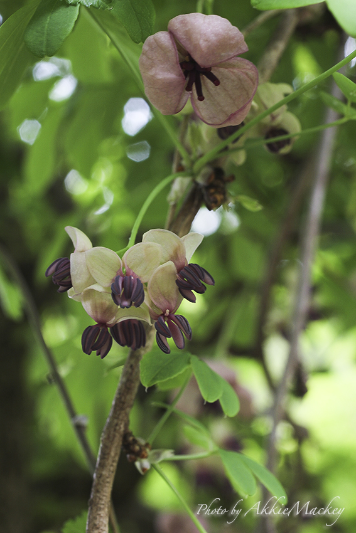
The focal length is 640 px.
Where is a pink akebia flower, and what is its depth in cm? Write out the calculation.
Location: (199, 69)
Edge pixels: (147, 38), (251, 102)
Apparent span = √((251 - 147)² + (102 - 38)²) = 122 px
Actual span ≈ 2.5 cm
Distance = focal length × actual span / apparent span = 640 × 2.5 / 122 = 13.1 cm
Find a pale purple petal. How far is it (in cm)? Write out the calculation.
Location: (162, 74)
Edge pixels: (154, 34), (171, 114)
Apparent span = √((171 - 154)² + (114 - 34)²) = 82 px
Actual span ≈ 1.7 cm
Distance = focal length × actual span / apparent span = 640 × 1.7 / 82 = 13.3 cm
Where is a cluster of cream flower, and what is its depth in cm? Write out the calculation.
Location: (132, 288)
Edge pixels: (58, 291), (213, 283)
Apparent span = √((213 - 58)² + (291 - 283)²) = 155 px
Actual span ≈ 3.1 cm
Distance = focal length × actual span / apparent span = 640 × 3.1 / 155 = 12.8 cm
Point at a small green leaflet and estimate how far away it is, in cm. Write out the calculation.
Location: (215, 387)
Edge pixels: (191, 357), (237, 413)
Apparent span = √((237 - 191)² + (413 - 357)²) = 72 px
Actual span ≈ 1.6 cm
Distance = focal length × actual span / apparent span = 640 × 1.6 / 72 = 14.2 cm
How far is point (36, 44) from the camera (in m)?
0.134
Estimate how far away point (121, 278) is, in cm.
12.8
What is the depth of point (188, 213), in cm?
15.4
